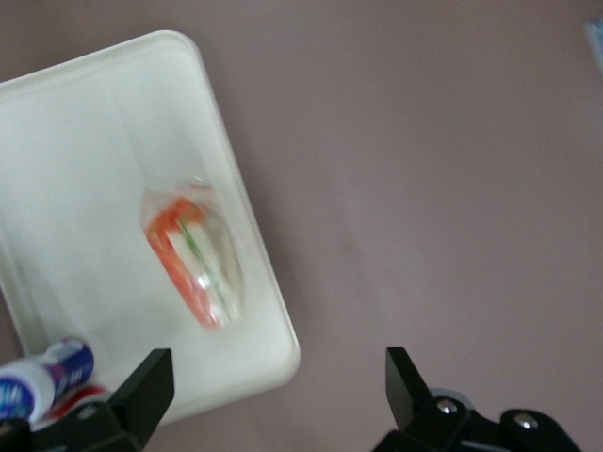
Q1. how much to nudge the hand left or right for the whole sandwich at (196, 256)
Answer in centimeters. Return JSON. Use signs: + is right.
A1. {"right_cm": -8.2}

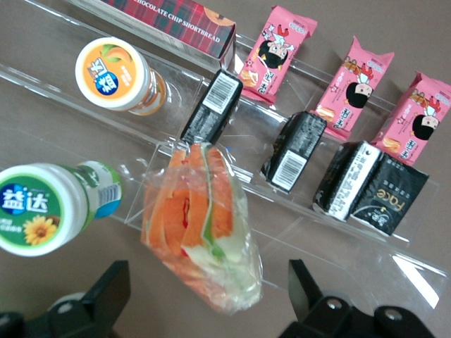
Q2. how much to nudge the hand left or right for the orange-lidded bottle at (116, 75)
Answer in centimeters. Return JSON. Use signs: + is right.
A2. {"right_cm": -7.8}

